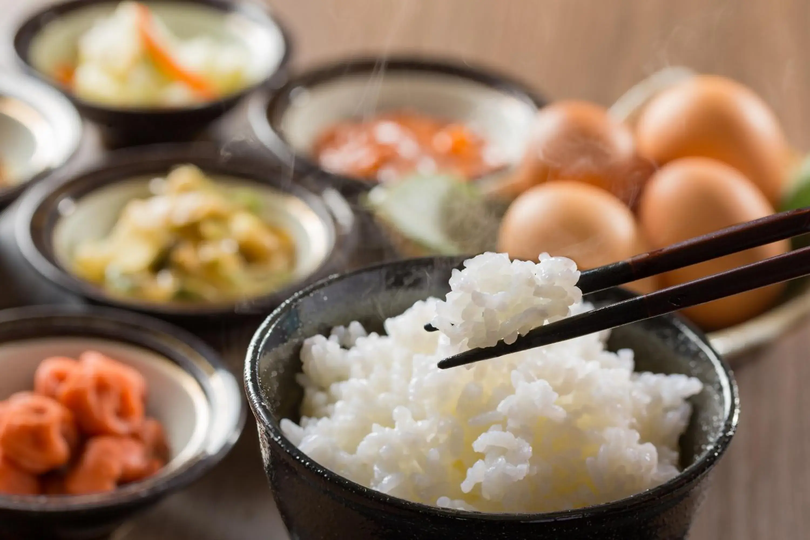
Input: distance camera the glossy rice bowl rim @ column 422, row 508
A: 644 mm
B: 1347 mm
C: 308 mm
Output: C: 308 mm
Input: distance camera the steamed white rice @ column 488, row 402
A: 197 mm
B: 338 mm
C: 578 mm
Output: B: 338 mm
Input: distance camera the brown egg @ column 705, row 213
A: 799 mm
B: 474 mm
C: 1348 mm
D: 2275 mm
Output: B: 474 mm
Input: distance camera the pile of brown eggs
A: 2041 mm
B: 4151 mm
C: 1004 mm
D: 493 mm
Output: D: 493 mm
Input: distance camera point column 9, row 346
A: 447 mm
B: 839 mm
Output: A: 447 mm
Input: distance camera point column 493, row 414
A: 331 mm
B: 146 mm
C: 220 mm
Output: A: 331 mm
